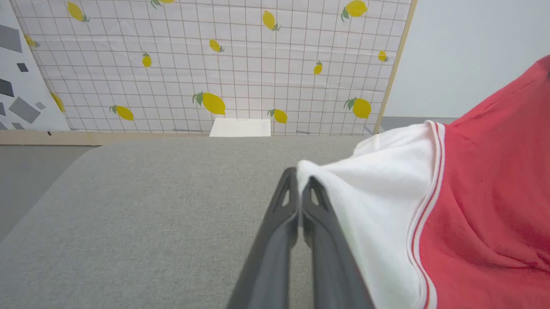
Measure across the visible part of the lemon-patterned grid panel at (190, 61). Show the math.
Physical size: about 126.5 cm
Opposite edges: (35, 61), (394, 61)
Apparent size = 394 - 35 = 359 px
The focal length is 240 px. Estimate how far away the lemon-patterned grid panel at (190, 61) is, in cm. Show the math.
Distance = focal length * physical size / apparent size = 240 * 126.5 / 359 = 84.6 cm
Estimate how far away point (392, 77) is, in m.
0.94
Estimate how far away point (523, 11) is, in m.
1.00
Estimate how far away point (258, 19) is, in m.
0.78
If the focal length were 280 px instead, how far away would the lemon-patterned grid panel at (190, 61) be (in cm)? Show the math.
Distance = focal length * physical size / apparent size = 280 * 126.5 / 359 = 98.7 cm
